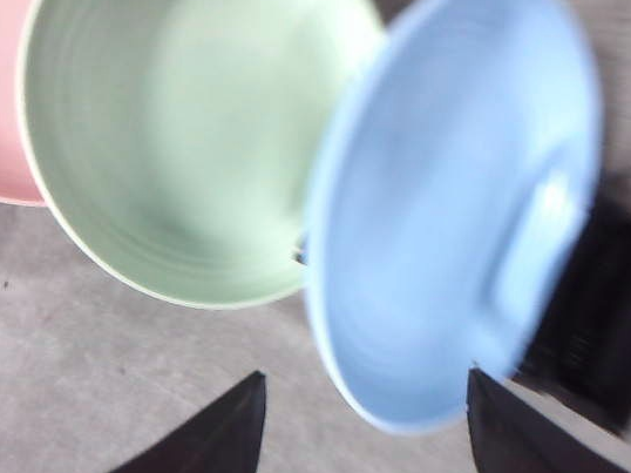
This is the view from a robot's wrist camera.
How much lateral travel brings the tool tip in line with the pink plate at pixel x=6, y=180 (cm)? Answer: left 19.8 centimeters
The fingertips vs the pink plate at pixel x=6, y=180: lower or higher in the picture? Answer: lower
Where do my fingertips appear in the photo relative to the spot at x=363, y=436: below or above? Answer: above
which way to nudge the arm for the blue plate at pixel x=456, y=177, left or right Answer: right
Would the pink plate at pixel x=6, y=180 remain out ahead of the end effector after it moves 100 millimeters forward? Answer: yes
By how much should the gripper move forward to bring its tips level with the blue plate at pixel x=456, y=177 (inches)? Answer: roughly 5.7 inches
